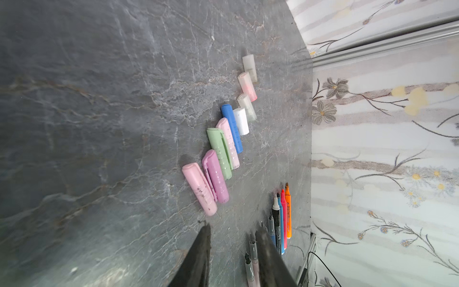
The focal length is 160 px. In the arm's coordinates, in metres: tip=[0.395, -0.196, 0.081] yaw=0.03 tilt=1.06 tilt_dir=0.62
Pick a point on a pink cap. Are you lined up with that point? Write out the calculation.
Pink cap: at (199, 191)
Where the gripper would land if lowered straight down: (167, 209)
Gap right in the image ≈ 0.024 m
Gap up in the image ≈ 0.009 m
Image right, in the arm's axes = (cos(yaw), sin(yaw)) = (cos(0.03), sin(0.03)) = (1.000, 0.030)
Image up, in the arm's axes = (-sin(yaw), cos(yaw)) = (-0.030, 1.000)
Move = gap right × image right + gap up × image up = 0.024 × (1.000, 0.030) + 0.009 × (-0.030, 1.000) = (0.024, 0.010) m
New position = tip + move = (0.395, -0.196) + (0.024, 0.010) = (0.419, -0.186) m
Length of the move = √(0.024² + 0.010²) = 0.026 m
Lined up (within 0.02 m)? 0.026 ≥ 0.02, so no
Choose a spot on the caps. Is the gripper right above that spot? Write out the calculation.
Caps: at (220, 154)
Where the gripper would land if lowered straight down: (167, 209)
Gap right in the image ≈ 0.053 m
Gap up in the image ≈ 0.040 m
Image right, in the arm's axes = (cos(yaw), sin(yaw)) = (cos(0.03), sin(0.03)) = (1.000, 0.030)
Image up, in the arm's axes = (-sin(yaw), cos(yaw)) = (-0.030, 1.000)
Move = gap right × image right + gap up × image up = 0.053 × (1.000, 0.030) + 0.040 × (-0.030, 1.000) = (0.052, 0.042) m
New position = tip + move = (0.395, -0.196) + (0.052, 0.042) = (0.447, -0.154) m
Length of the move = √(0.052² + 0.042²) = 0.067 m
Lined up (within 0.02 m)? 0.067 ≥ 0.02, so no
